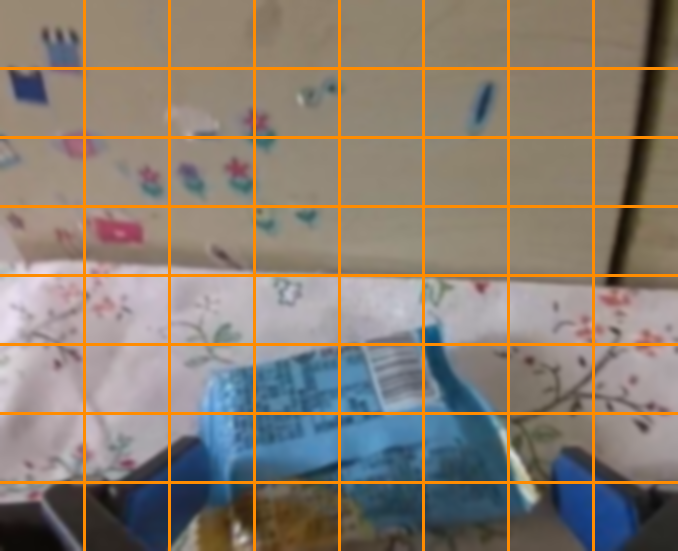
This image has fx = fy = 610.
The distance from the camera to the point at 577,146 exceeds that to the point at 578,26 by 25 millimetres.
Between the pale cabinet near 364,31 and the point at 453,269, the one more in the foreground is the pale cabinet near 364,31.
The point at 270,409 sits 163 millimetres from the camera.
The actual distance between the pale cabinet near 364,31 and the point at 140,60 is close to 72 millimetres.
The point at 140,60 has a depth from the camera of 177 millimetres.
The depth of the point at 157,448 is 180 millimetres.
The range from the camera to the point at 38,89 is 194 millimetres.
